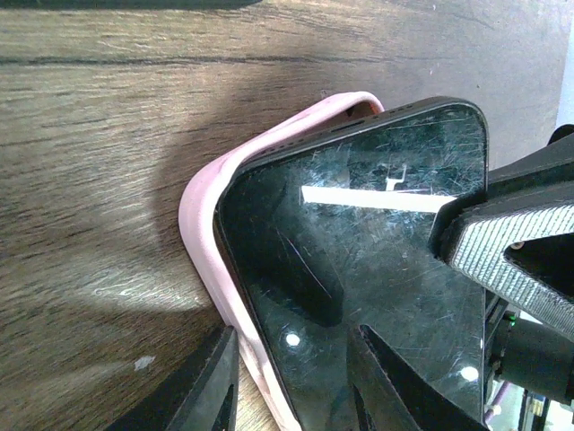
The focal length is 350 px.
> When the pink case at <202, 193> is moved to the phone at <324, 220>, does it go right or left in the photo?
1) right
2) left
1)
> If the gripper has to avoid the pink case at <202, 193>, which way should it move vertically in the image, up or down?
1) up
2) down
2)
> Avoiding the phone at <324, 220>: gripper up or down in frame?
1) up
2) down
2)
